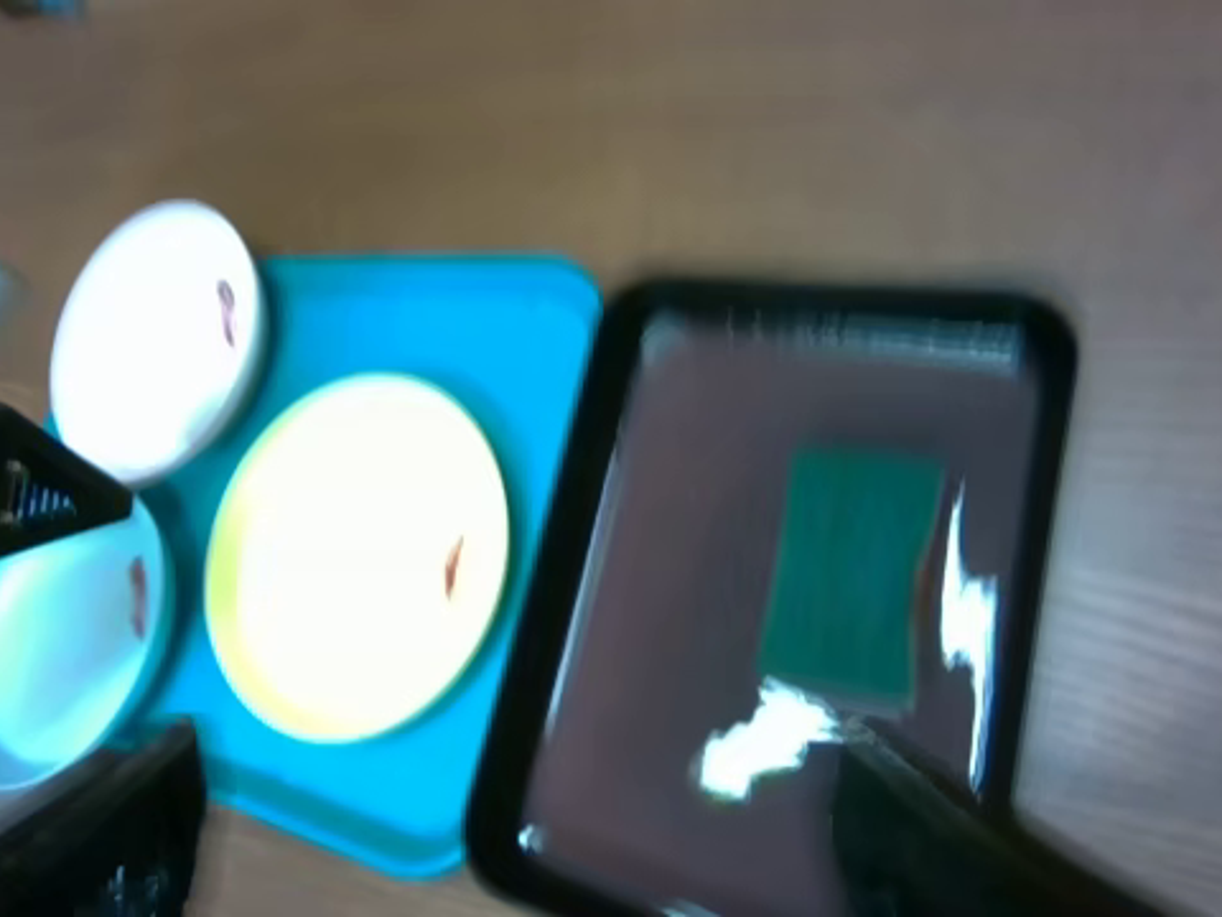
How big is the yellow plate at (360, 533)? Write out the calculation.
Physical size ≈ 18.8 cm
Edge pixels: (357, 378), (357, 739)
Size in pixels = 739 − 378 = 361 px
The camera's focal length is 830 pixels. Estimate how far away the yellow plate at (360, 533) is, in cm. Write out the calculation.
Depth = focal length × physical size ÷ size in pixels = 830 × 18.8 ÷ 361 = 43.2 cm
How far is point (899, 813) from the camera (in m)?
0.076
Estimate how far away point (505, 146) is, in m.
0.488
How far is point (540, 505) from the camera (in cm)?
40.0
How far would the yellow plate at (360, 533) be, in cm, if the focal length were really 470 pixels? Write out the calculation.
Depth = focal length × physical size ÷ size in pixels = 470 × 18.8 ÷ 361 = 24.5 cm
